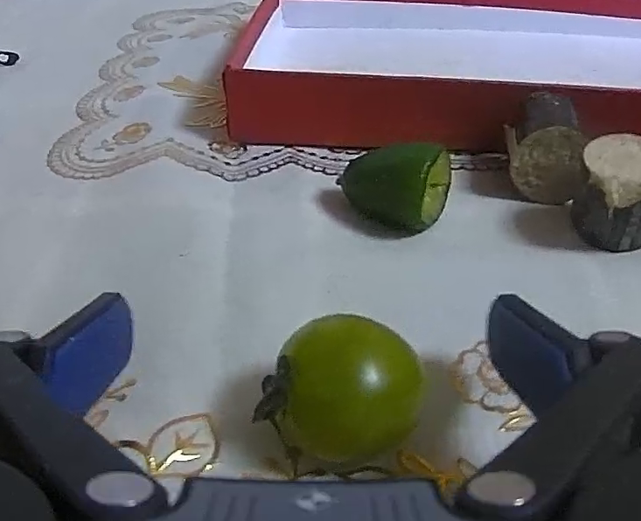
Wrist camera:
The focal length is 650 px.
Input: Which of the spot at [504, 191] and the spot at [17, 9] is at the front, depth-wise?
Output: spot at [504, 191]
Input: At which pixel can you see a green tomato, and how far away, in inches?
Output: [353, 387], 5.3 in
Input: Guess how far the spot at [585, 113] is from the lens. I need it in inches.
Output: 10.0
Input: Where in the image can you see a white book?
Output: not in this picture
